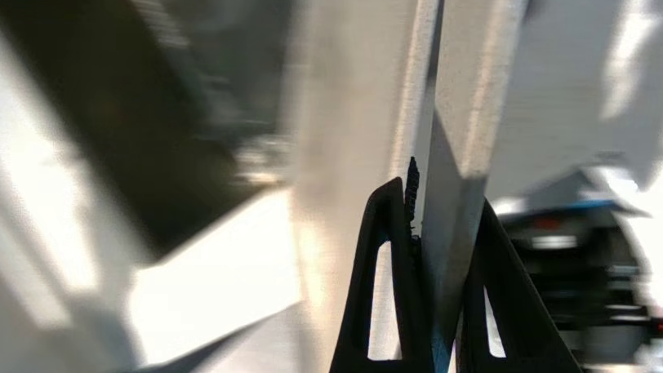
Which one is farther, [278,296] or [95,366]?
[95,366]

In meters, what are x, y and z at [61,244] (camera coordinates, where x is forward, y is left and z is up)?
(0.739, 0.363, -0.080)

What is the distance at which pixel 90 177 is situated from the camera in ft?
2.17

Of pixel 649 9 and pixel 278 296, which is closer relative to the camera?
pixel 649 9

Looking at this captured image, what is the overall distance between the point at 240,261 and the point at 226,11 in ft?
1.12

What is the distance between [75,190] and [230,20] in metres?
0.29

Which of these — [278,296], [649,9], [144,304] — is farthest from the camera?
[144,304]

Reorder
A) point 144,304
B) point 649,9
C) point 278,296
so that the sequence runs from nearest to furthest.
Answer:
point 649,9 → point 278,296 → point 144,304

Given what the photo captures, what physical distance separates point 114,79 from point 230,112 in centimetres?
15.2

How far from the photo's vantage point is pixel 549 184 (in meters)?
0.34

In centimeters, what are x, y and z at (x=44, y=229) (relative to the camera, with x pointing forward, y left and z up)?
(75.0, 39.0, -6.0)

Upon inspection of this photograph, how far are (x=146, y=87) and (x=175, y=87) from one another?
43 mm

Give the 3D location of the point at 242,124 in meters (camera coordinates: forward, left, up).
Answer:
(0.754, 0.123, 0.085)

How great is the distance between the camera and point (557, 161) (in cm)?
33.1

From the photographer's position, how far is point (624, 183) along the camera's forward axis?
31.4cm

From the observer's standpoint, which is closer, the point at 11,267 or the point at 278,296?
the point at 278,296

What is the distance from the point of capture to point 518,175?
348 millimetres

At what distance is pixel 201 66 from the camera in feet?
2.47

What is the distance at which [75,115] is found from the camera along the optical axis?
2.220ft

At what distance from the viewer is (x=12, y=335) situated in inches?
28.28

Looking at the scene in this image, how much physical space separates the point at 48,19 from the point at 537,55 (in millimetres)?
634

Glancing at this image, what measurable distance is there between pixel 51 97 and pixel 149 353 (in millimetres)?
338

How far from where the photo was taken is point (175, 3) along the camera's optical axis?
740 mm
